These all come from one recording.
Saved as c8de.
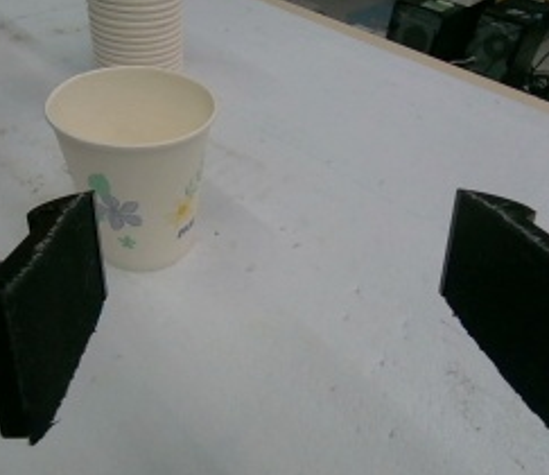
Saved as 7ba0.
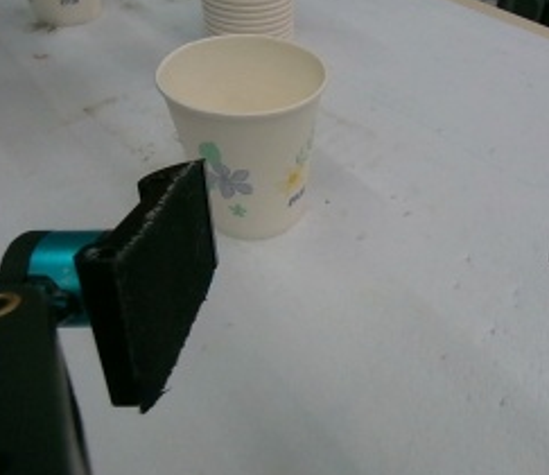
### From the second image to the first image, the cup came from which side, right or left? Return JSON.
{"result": "right"}

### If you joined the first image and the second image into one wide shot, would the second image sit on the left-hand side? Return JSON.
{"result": "yes"}

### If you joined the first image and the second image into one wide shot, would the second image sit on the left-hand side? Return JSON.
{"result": "yes"}

